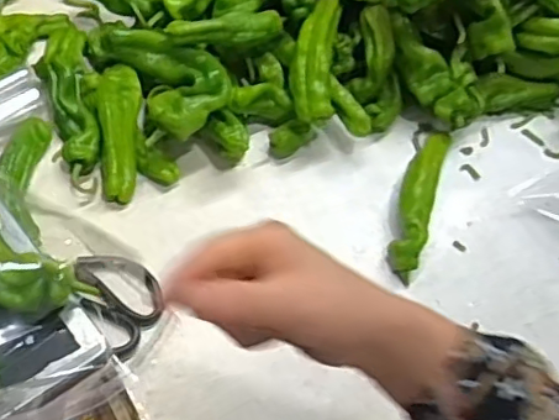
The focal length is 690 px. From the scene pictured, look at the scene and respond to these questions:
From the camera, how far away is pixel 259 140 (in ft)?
2.51

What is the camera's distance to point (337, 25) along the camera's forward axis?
0.79 meters

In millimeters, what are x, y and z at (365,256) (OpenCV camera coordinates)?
(81, 48, 728)

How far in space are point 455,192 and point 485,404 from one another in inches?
16.60

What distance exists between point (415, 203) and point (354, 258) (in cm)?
8.0

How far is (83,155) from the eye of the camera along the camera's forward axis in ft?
2.26

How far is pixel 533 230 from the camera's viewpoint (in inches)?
29.71

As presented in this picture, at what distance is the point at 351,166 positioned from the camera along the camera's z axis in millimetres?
784

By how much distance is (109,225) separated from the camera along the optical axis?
0.68m

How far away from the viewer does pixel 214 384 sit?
0.61m

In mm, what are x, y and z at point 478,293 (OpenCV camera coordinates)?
(182, 82, 708)

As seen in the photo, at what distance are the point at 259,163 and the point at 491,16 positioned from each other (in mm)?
272

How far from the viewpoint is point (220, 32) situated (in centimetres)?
72.5

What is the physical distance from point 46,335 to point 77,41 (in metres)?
0.40

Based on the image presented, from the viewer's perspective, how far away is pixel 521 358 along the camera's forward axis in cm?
38.0

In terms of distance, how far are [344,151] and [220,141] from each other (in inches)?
6.09

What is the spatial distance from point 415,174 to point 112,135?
0.31 meters

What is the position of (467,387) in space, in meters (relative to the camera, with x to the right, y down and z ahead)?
(0.091, 0.091, 0.371)
